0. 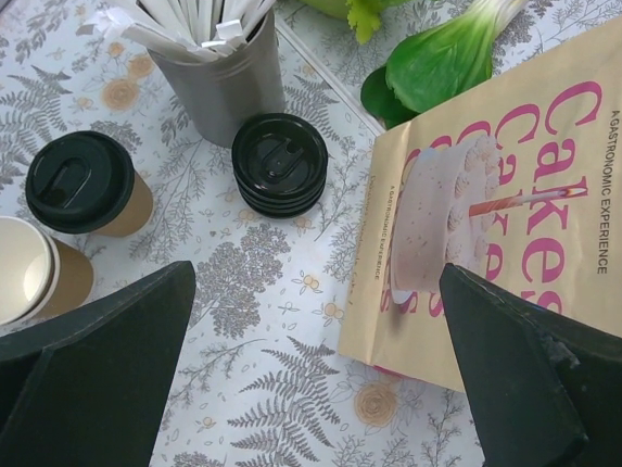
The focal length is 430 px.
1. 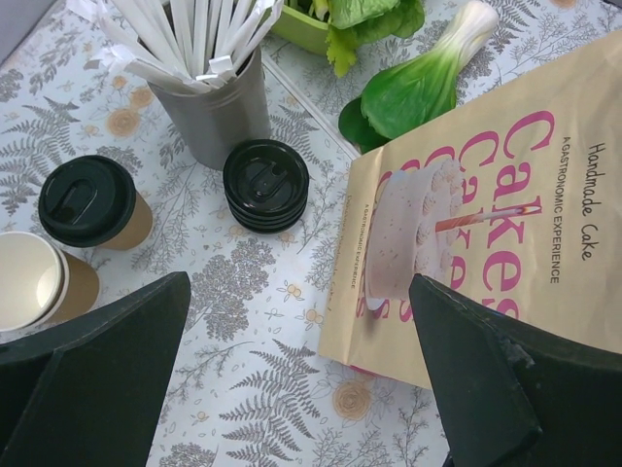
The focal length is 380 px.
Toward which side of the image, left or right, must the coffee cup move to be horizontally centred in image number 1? right
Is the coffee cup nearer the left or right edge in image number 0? left
